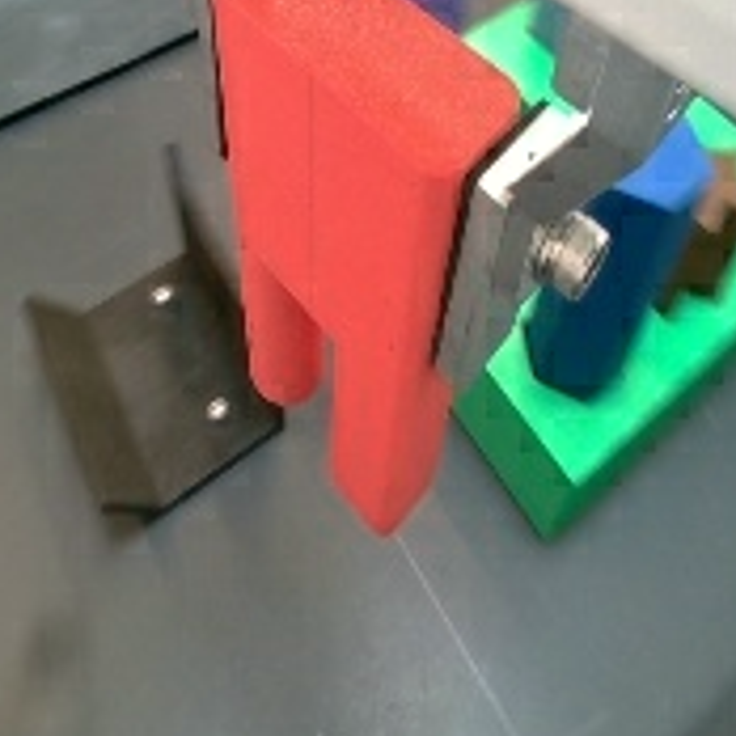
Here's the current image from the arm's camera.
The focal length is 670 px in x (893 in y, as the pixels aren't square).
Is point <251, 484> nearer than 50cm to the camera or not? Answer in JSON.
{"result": true}
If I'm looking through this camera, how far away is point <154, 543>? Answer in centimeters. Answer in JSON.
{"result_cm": 34.5}
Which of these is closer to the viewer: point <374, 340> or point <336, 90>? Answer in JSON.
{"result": "point <336, 90>"}
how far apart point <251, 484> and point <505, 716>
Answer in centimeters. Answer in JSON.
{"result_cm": 15.5}
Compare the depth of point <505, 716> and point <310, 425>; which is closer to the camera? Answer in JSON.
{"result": "point <505, 716>"}
